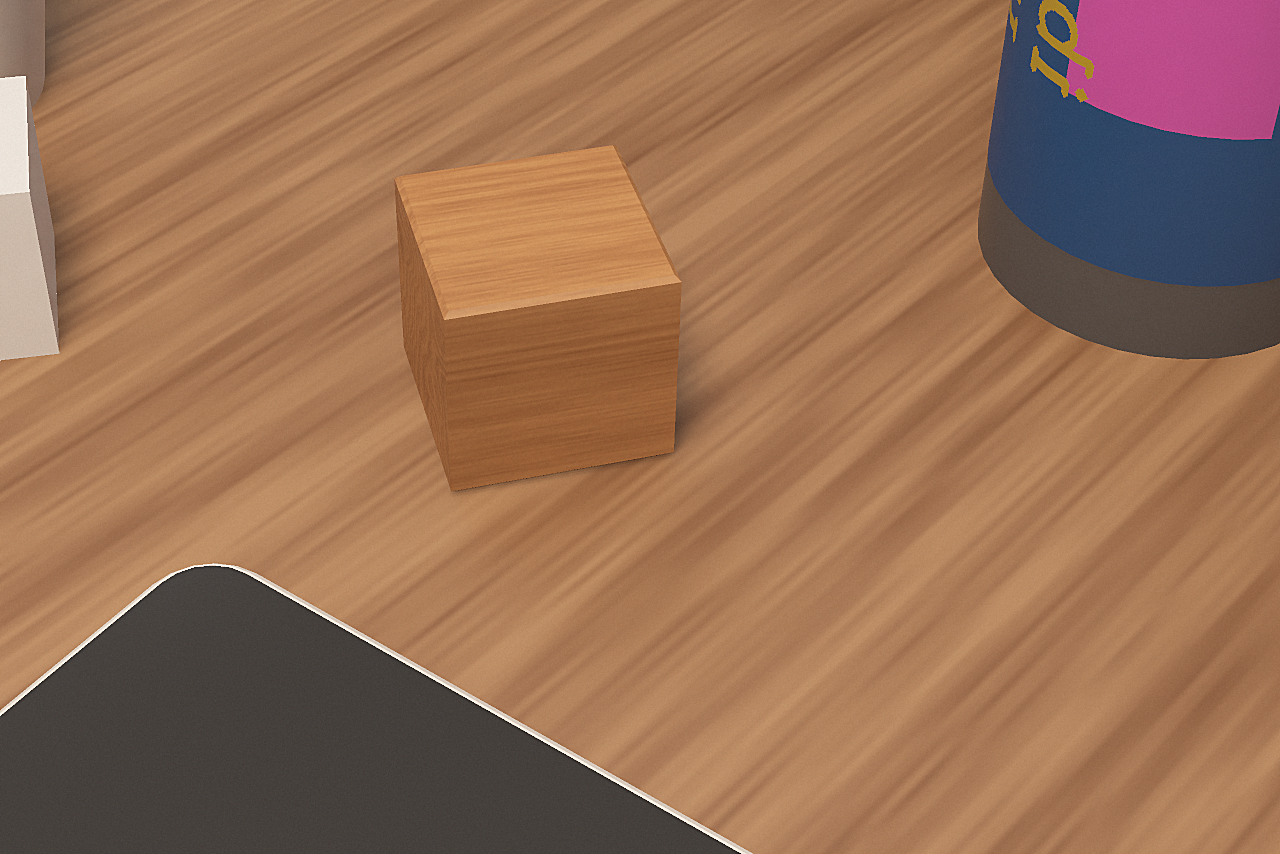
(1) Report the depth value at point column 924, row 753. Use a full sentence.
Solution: Measured from the camera, point column 924, row 753 is 0.313 m away.
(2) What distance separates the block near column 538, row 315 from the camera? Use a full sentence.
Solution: From where the picture was taken, the block near column 538, row 315 is about 0.330 m away.
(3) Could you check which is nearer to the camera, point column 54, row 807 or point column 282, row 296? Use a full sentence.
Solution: When point column 54, row 807 and point column 282, row 296 are compared by distance to the camera, the closer is point column 54, row 807.
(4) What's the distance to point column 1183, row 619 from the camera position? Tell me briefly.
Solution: Point column 1183, row 619 is at a depth of 0.333 m.
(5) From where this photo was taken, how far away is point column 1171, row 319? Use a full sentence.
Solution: By my estimate, point column 1171, row 319 is 0.371 m from the camera.
